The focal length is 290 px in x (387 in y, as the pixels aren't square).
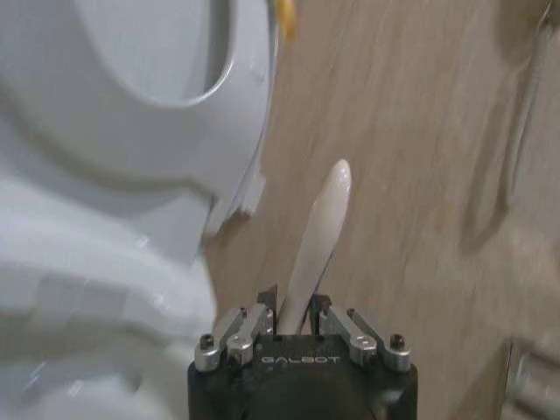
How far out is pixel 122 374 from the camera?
320 mm

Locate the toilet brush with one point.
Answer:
[317, 236]
